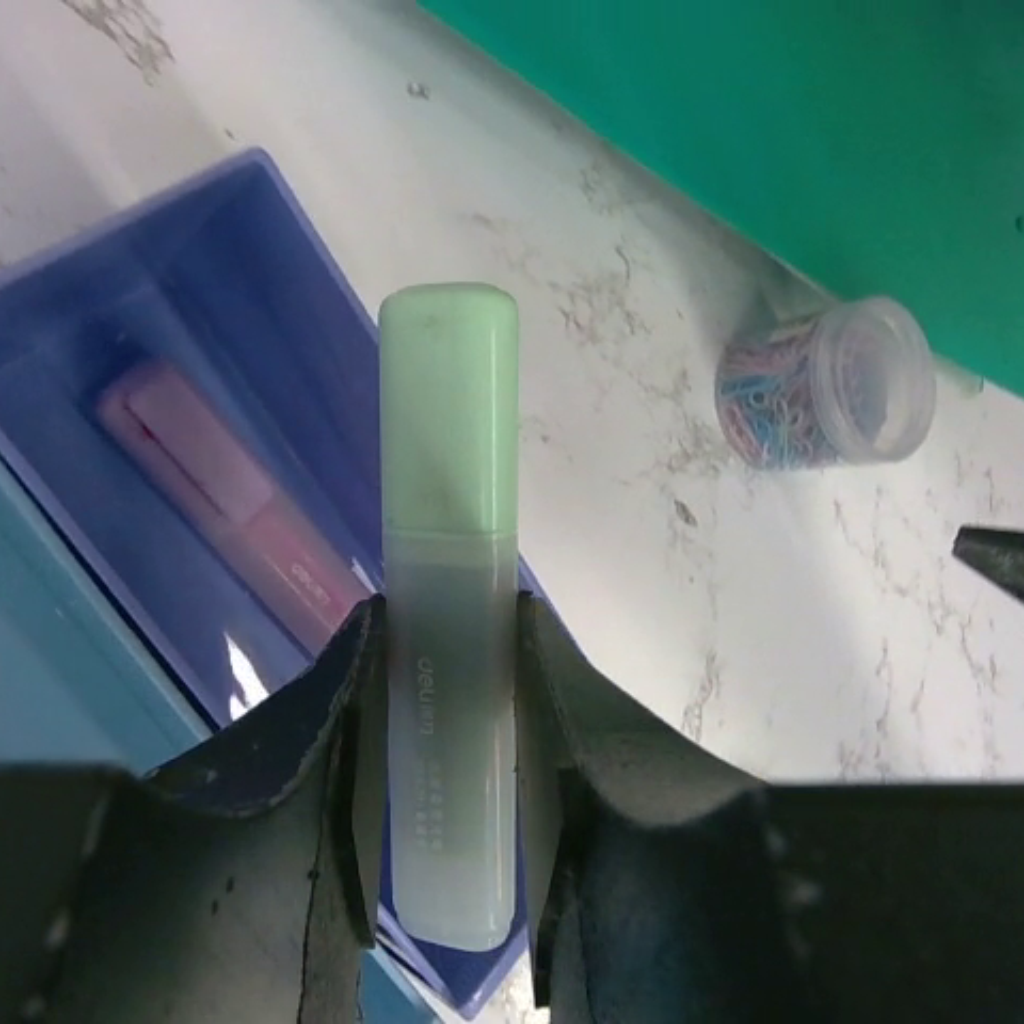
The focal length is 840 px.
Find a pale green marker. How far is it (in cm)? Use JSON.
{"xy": [446, 336], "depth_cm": 13.5}
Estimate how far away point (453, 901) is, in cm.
15.0
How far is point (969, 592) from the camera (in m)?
0.414
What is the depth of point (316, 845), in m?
0.068
